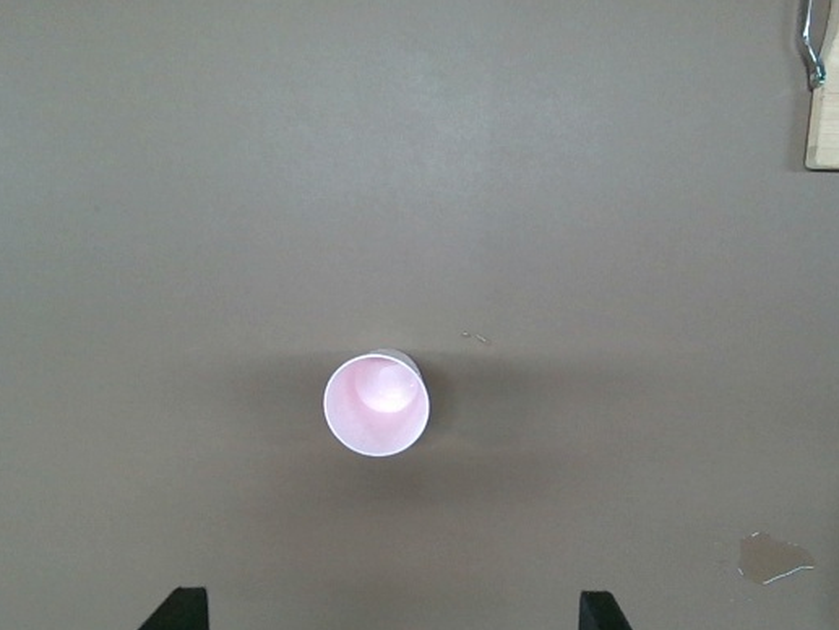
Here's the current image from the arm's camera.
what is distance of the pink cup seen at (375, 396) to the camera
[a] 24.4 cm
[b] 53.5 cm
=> [b] 53.5 cm
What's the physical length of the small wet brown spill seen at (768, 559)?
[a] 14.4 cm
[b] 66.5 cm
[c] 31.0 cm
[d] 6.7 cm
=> [d] 6.7 cm
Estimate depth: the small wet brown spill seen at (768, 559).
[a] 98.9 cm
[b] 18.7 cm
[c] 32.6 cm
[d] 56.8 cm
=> [d] 56.8 cm
